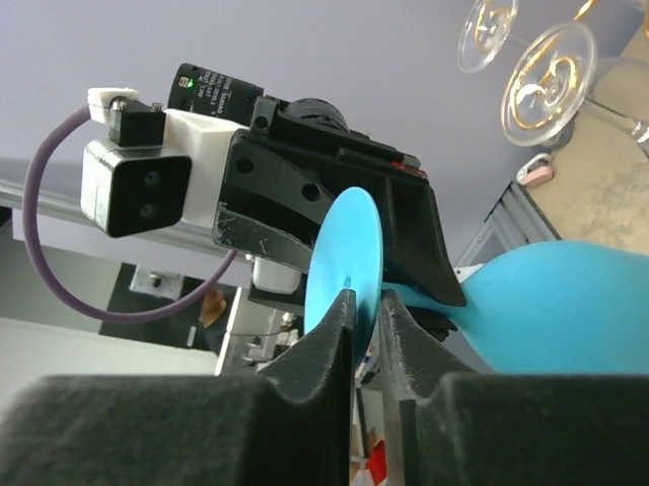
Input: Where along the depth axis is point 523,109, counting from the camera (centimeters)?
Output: About 24.9 cm.
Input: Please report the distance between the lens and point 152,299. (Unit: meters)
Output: About 1.215 m.
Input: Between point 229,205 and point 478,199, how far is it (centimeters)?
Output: About 69.2 cm.
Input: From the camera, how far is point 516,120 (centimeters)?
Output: About 25.0 cm.
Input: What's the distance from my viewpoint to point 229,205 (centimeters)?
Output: About 22.2 cm.
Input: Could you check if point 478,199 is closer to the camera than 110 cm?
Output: Yes.
